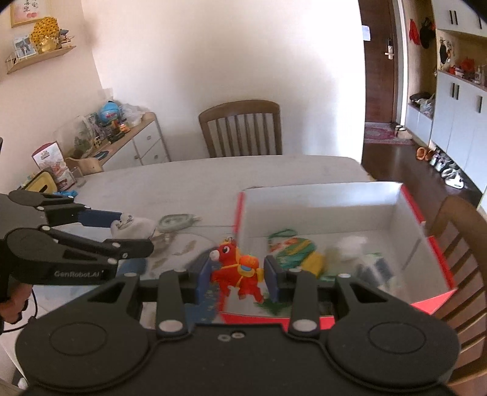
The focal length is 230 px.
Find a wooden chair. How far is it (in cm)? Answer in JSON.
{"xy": [240, 128], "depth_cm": 121.7}
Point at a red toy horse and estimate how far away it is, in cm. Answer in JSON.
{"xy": [237, 271], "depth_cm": 13.2}
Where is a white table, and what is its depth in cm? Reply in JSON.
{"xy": [213, 180], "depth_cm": 59.7}
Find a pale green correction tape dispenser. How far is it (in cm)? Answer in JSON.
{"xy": [176, 221], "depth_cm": 47.4}
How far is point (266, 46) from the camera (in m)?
0.94
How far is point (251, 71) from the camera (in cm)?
104.4
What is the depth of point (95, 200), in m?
0.65
